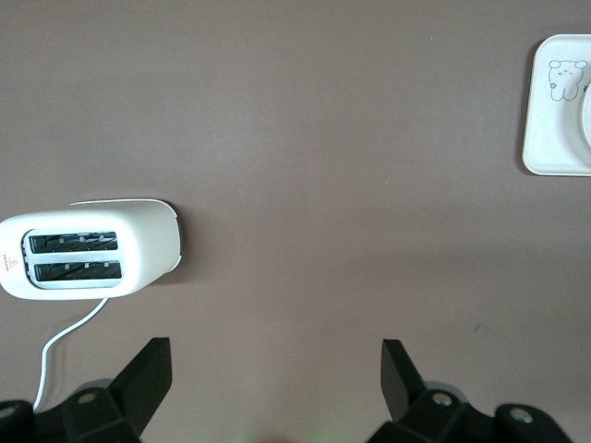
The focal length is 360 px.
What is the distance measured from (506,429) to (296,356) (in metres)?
0.62

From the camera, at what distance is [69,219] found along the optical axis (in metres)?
0.49

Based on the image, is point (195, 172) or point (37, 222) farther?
point (195, 172)

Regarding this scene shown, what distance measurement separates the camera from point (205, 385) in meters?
0.70

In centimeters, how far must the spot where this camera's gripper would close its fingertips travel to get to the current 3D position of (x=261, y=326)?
52.6

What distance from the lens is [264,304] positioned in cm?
66.5

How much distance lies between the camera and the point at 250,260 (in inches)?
25.72

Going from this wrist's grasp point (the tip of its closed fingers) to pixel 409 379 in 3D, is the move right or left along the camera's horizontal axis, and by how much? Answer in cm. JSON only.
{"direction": "right", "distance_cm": 4.7}

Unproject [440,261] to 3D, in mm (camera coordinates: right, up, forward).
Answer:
(255, -65, 639)

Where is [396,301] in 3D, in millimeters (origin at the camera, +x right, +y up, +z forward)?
(180, -139, 654)

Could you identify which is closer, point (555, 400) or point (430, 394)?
point (430, 394)

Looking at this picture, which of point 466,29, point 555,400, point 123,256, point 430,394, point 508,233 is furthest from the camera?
point 555,400

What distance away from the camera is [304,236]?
64.3 centimetres

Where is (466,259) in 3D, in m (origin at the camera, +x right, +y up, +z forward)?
(0.301, -0.061, 0.637)

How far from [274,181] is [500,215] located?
15.78 inches

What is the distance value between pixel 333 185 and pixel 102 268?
15.78 inches

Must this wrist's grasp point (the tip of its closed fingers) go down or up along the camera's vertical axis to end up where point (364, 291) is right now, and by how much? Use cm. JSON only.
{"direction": "down", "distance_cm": 5.8}

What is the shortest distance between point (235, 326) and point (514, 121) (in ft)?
2.01

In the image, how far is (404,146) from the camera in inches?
24.08

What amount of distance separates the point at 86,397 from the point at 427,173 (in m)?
0.60

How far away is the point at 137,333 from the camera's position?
2.248ft

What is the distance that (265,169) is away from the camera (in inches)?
24.69

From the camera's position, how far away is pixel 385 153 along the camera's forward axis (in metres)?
0.61

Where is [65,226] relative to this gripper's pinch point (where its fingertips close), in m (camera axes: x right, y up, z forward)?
(-0.315, 0.061, 0.330)

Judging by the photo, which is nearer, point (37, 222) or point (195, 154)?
point (37, 222)

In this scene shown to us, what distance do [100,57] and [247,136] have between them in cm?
28.7

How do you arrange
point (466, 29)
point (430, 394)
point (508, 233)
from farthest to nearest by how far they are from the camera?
point (508, 233) → point (466, 29) → point (430, 394)
